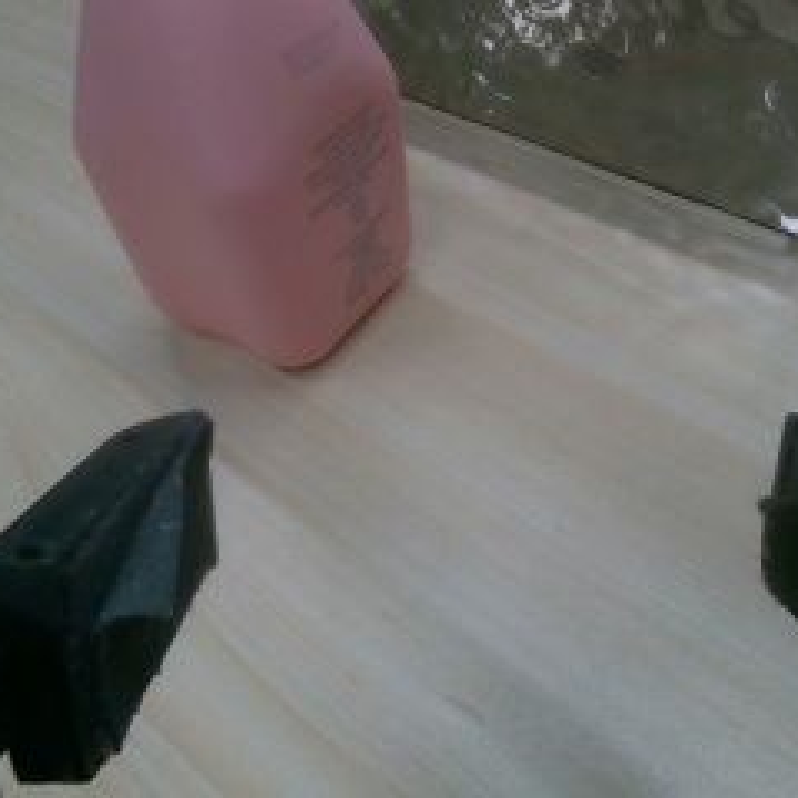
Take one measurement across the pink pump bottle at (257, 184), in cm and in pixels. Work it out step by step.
Physical size: about 8.1 cm
Endpoints: (94, 184), (403, 184)
Size in the image = 403 - 94 = 309 px
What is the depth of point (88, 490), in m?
0.075
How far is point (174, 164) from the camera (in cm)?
16.1
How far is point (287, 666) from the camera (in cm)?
16.0
